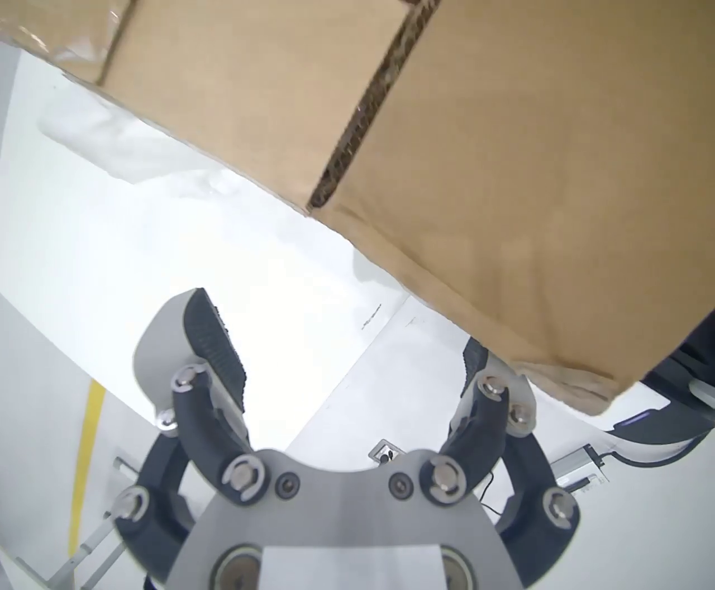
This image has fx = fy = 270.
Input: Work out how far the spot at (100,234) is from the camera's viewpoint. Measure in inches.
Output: 13.0 inches
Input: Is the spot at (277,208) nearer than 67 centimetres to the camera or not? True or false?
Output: true
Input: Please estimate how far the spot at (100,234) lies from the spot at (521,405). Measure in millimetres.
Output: 468 millimetres
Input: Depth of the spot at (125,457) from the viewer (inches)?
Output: 54.0 inches
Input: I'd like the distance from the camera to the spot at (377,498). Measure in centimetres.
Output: 5.6 centimetres
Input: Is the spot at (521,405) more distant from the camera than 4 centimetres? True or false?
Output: true
